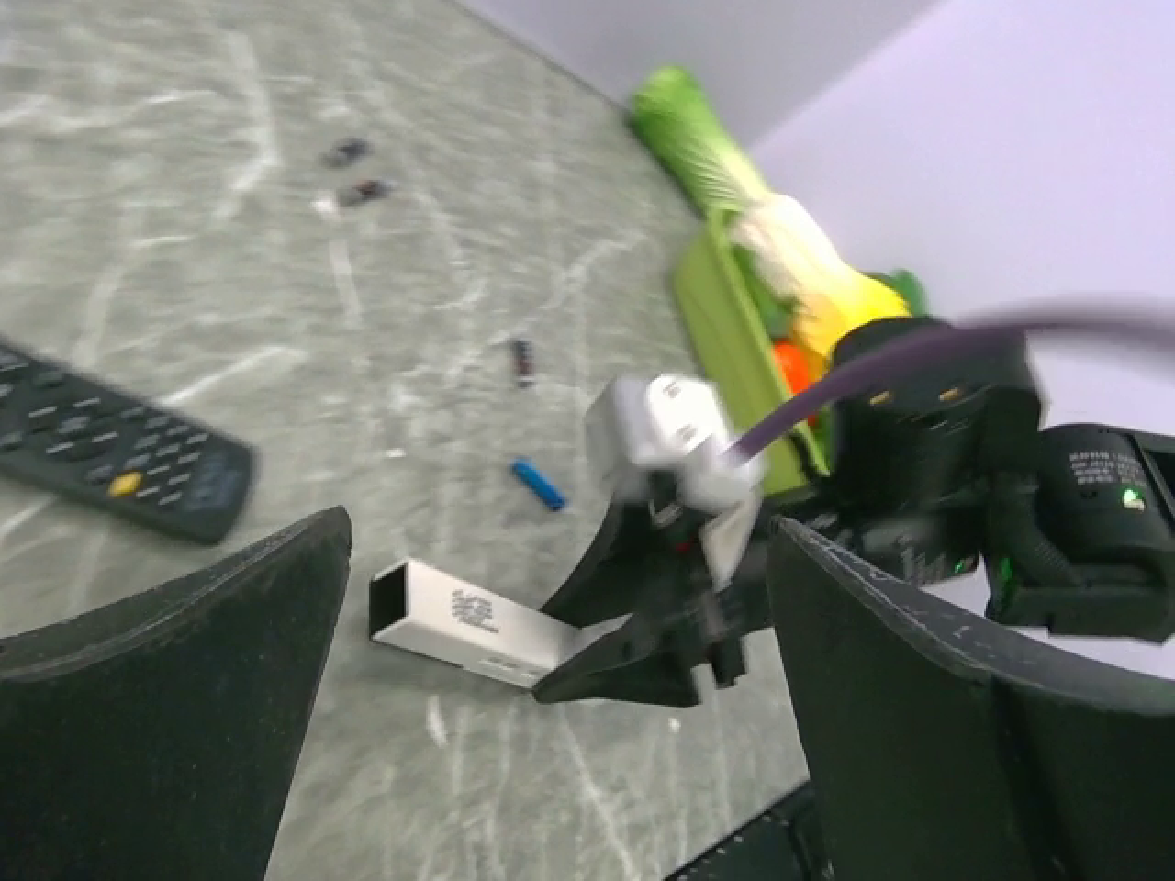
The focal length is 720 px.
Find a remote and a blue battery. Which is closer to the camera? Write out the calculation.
Remote: pixel (87, 441), depth ≈ 26.1 cm
Blue battery: pixel (524, 468), depth ≈ 44.5 cm
Depths: 26.1 < 44.5
Closer: remote
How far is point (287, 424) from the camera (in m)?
0.349
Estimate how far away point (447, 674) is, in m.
0.355
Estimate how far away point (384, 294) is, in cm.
43.3
